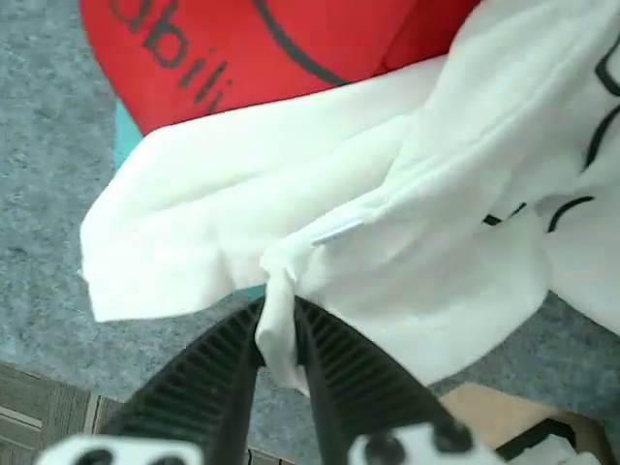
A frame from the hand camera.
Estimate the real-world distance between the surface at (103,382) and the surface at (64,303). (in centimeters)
Just about 5.4 centimeters.
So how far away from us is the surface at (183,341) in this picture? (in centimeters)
Estimated at 25.2 centimeters.
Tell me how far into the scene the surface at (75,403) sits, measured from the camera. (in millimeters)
Looks like 1185 millimeters.
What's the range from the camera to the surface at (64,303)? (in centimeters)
25.9 centimeters from the camera.
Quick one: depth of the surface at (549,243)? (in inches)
Close to 7.2 inches.
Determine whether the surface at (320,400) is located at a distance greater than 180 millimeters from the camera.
no
